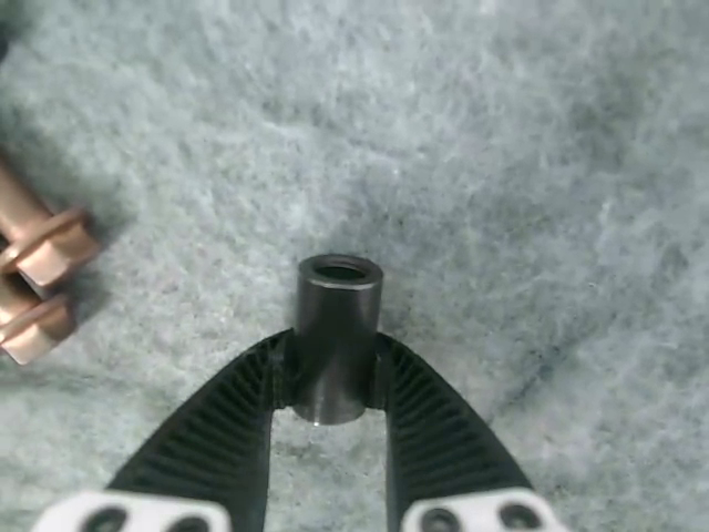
Input: How far is the dark sleeve at pixel (336,315) from where the picture was taken? Write numbers in words.
Output: One hundred one millimetres
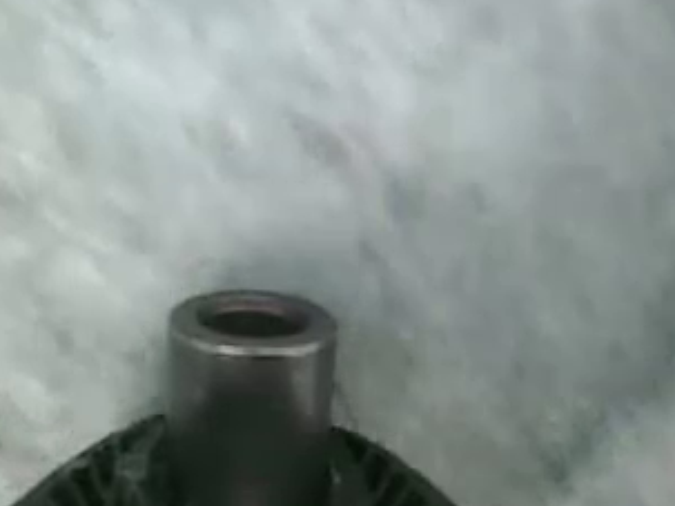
Input: How far is the short dark metal sleeve at pixel (248,426) from where the picture was taken? Write numbers in words.
Output: One hundred seven millimetres
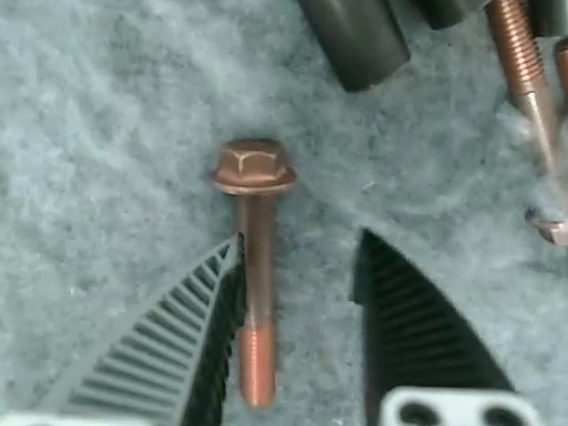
Input: How far is the single copper hex-head bolt at pixel (255,271) from where the picture was taken? Write numbers in words.
Output: One hundred twenty-three millimetres
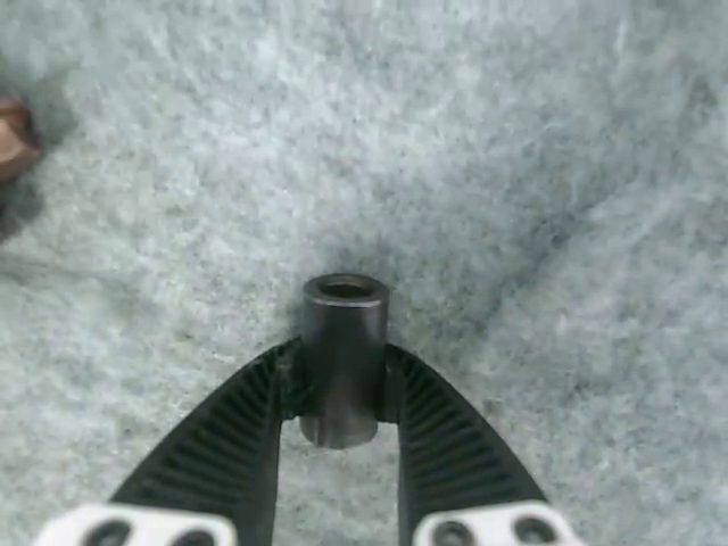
Input: How far is the spot at (42,471) from where the picture was taken? Write numbers in words.
Output: One hundred twenty-nine millimetres
